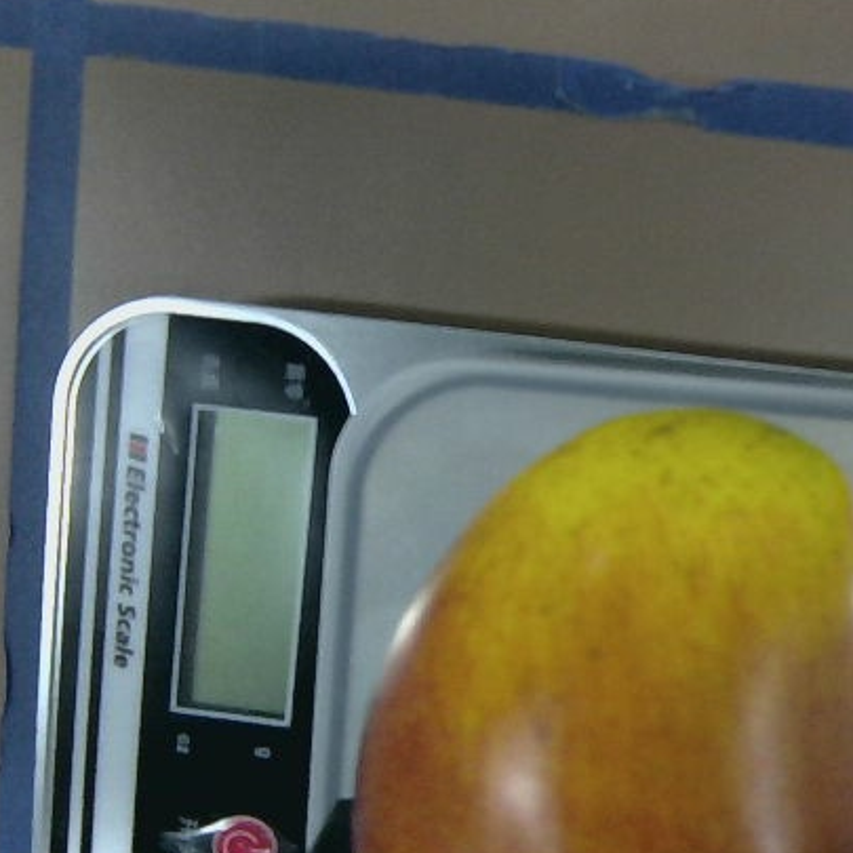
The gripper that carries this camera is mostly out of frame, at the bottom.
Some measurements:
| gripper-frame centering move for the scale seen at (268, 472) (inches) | left 2.4, up 2.3 |
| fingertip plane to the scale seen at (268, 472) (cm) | 1.0 |
